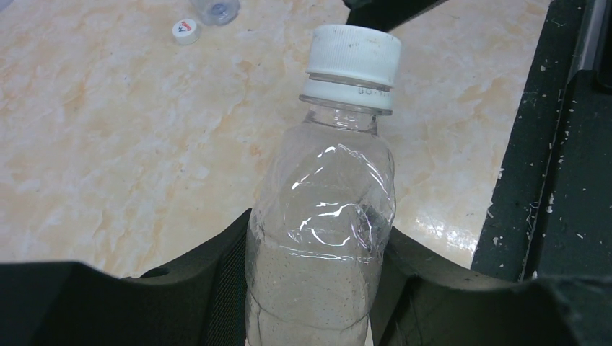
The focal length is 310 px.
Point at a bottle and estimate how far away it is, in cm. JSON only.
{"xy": [324, 209], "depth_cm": 9.2}
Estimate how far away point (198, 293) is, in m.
0.066
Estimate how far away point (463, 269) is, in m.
0.079
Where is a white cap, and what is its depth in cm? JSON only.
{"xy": [185, 29], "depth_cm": 37.4}
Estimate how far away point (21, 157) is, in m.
0.338
